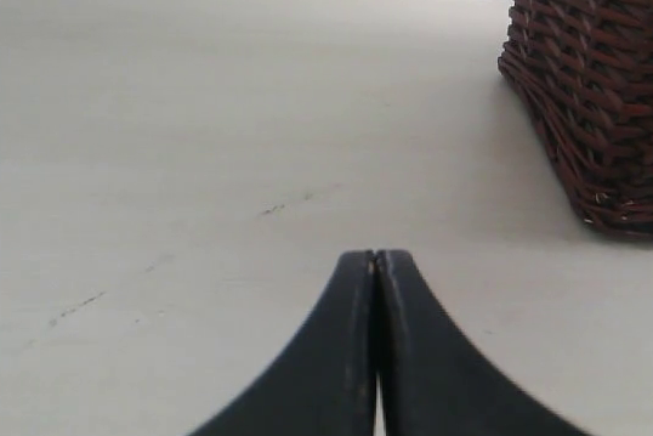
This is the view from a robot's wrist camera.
I need to center on the wicker. Shift left or right? -> Right, I think.
30 cm forward along the gripper axis — would that still leave it short of the wicker? True or false? -> false
